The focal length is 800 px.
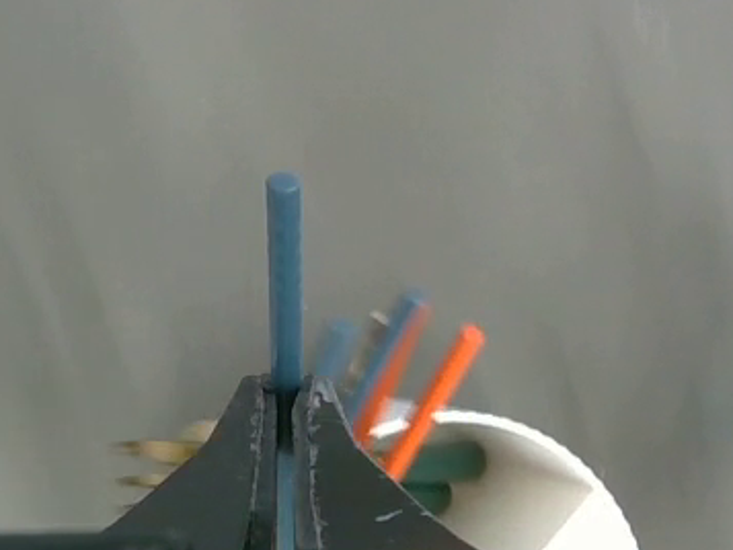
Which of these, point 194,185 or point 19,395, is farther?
point 194,185

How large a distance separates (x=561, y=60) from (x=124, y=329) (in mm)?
231

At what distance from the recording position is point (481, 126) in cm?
36.2

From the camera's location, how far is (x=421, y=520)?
8.4 cm

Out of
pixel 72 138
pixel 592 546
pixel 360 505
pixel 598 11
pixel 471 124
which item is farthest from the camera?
pixel 598 11

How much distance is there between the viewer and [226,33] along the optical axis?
12.60 inches

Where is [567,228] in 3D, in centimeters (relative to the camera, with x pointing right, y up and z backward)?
(9.1, 2.1, -37.7)

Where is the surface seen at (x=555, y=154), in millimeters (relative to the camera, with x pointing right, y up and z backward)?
(85, 54, -376)

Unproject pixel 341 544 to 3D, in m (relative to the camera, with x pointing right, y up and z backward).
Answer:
(-0.002, -0.026, -0.076)

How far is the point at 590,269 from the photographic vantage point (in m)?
0.38

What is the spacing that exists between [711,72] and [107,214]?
30.1 cm

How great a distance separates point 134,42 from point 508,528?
0.23 meters

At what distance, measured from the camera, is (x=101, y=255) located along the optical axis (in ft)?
0.97

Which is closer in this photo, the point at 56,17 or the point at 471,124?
the point at 56,17

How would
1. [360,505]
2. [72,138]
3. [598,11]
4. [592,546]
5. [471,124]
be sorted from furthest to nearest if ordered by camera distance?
1. [598,11]
2. [471,124]
3. [72,138]
4. [592,546]
5. [360,505]

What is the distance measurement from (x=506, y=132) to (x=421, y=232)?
0.06m

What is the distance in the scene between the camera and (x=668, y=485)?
0.39 m

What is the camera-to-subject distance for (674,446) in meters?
0.39

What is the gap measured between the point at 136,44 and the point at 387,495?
0.26m

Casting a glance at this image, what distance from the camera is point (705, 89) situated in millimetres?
412

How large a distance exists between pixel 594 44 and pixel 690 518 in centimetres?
22.9

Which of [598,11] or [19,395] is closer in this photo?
[19,395]

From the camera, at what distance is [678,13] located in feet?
1.34
